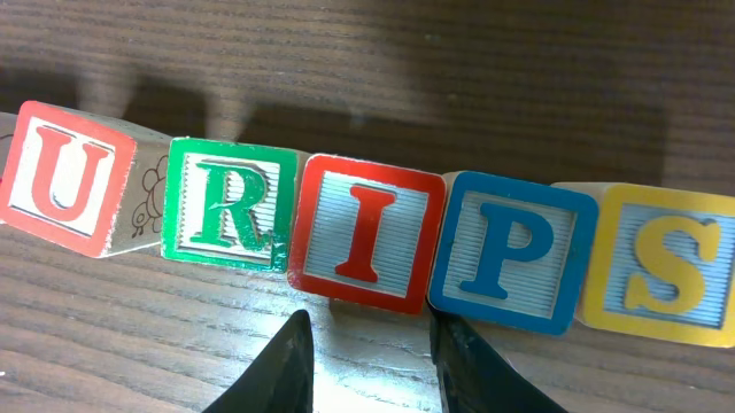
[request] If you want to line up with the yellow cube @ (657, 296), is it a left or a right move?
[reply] Right
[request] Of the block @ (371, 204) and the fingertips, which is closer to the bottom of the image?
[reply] The fingertips
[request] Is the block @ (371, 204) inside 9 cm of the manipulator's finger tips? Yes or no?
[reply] Yes
